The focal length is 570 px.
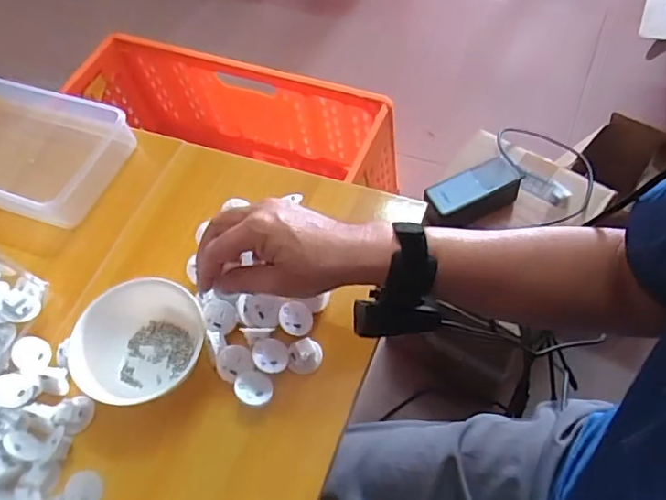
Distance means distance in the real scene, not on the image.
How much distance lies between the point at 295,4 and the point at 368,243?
1.272 m

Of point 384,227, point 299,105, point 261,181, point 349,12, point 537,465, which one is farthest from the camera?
point 349,12

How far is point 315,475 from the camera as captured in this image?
50.2cm

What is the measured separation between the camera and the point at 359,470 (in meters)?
0.546

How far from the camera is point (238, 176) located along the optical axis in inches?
26.49

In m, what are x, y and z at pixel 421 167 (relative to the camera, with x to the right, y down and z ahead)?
(0.188, -0.176, 1.202)

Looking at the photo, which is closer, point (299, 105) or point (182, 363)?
point (182, 363)

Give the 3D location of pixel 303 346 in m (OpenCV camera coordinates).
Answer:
(-0.027, 0.087, 0.518)

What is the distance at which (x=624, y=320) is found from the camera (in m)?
0.437

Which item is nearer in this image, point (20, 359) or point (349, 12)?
point (20, 359)

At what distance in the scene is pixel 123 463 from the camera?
502mm

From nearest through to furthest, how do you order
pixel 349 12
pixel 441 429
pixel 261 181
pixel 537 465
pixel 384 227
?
1. pixel 384 227
2. pixel 537 465
3. pixel 441 429
4. pixel 261 181
5. pixel 349 12

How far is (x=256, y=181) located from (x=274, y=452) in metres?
0.305

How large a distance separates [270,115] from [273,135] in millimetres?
60

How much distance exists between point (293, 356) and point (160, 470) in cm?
14.7

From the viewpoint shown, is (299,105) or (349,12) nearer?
(299,105)

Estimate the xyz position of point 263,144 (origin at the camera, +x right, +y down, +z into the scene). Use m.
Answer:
(-0.143, -0.221, 1.202)

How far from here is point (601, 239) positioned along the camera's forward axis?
438mm

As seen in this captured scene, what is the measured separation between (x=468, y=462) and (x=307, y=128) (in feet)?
2.436

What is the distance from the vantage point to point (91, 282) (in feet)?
2.021

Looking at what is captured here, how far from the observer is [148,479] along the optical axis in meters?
0.497

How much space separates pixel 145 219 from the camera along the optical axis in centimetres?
65.3

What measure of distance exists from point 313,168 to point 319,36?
1.923 feet
